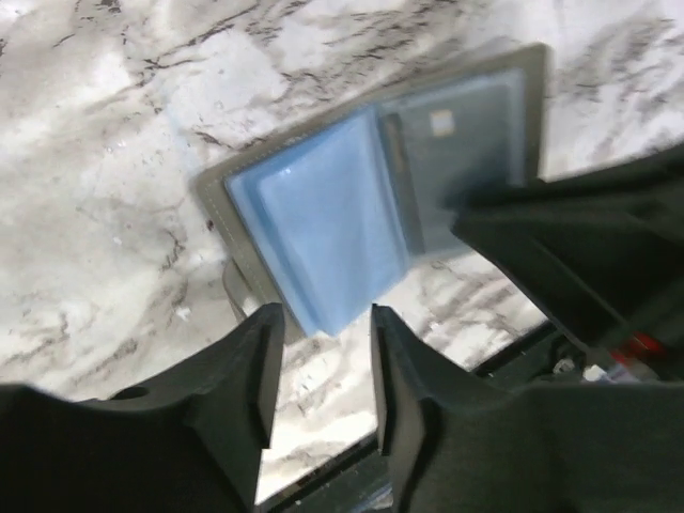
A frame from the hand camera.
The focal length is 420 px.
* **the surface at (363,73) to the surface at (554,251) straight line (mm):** 108
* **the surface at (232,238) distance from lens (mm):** 183
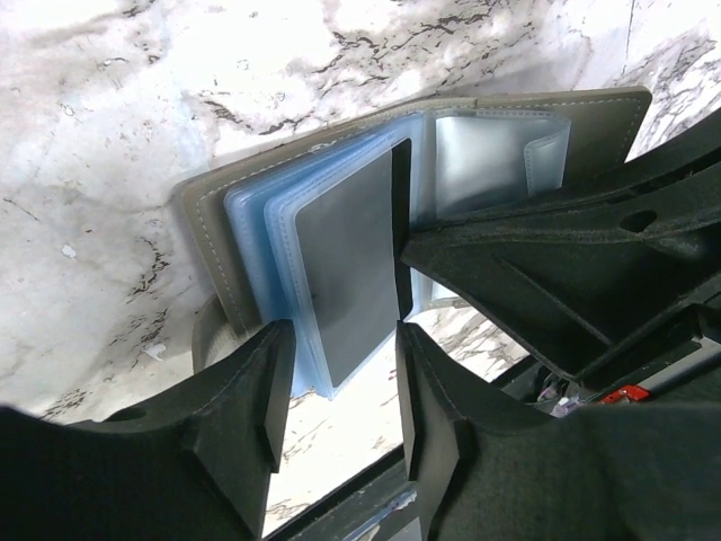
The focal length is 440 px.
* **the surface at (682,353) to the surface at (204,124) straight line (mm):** 148
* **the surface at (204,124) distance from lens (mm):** 113
